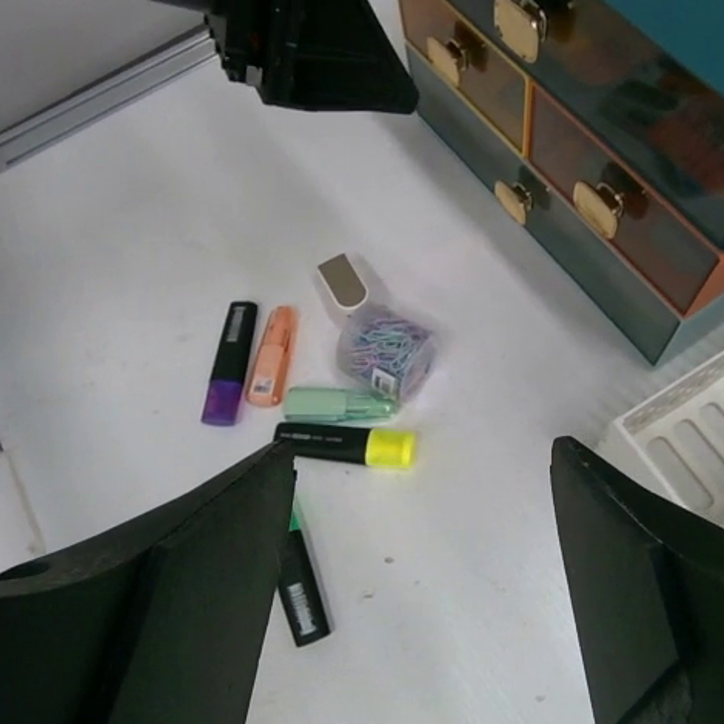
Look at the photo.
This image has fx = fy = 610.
If the box drawn around the yellow cap at [390, 447] is expanded until it covers the purple cap at [222, 399] too, which vertical edge of the box stays where it was, the right or left one? Answer: right
From the camera's view, does putting your hand on the right side of the purple cap at [222, 399] and pushing move the purple cap at [222, 399] toward the yellow cap at [390, 447]? Answer: no
